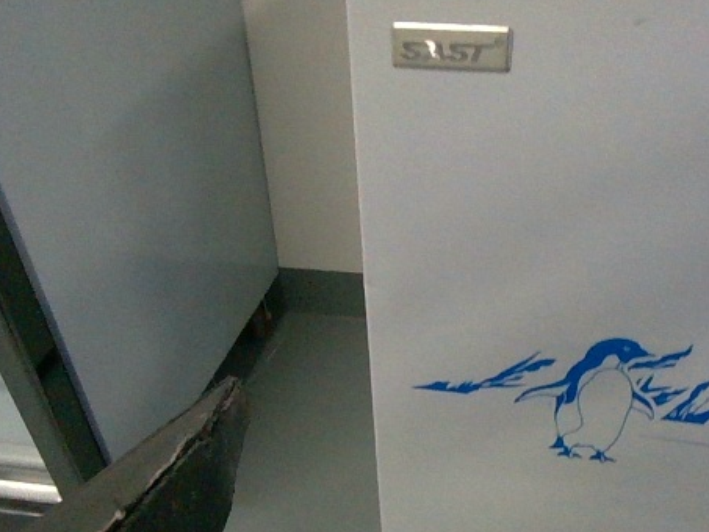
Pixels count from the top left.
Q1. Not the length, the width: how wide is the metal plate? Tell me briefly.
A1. The estimated width of the metal plate is 25 millimeters.

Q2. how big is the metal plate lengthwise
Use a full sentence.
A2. Taking its longest dimension, the metal plate measures about 69 millimeters.

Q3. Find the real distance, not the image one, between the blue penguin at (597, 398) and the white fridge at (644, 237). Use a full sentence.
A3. A straight line from the blue penguin to the white fridge would be 143 millimeters long.

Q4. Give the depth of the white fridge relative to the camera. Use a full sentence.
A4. From the lens, the white fridge is about 407 millimeters away.

